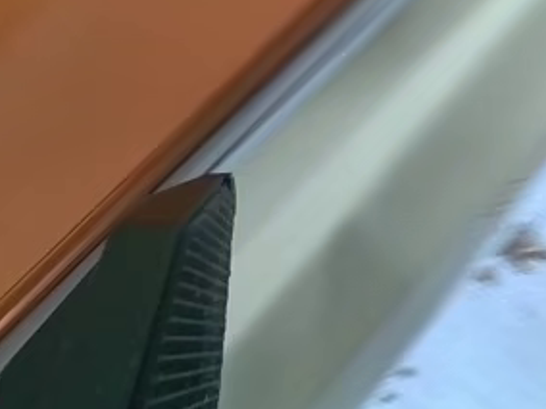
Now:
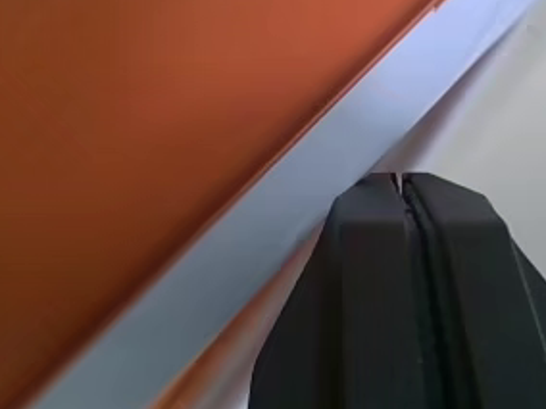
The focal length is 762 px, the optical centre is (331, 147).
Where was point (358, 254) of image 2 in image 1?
on the gripper
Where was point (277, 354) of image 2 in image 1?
on the gripper
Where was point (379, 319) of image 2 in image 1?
on the gripper
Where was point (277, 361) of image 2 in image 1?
on the gripper
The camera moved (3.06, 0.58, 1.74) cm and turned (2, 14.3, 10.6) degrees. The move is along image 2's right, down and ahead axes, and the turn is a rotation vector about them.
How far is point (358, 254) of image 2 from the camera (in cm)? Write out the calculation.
Same point in image 1: it moves with the camera, so can't triangulate
Depth ≈ 7.3 cm
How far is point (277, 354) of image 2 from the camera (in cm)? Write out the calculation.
Same point in image 1: it moves with the camera, so can't triangulate
Depth ≈ 6.7 cm
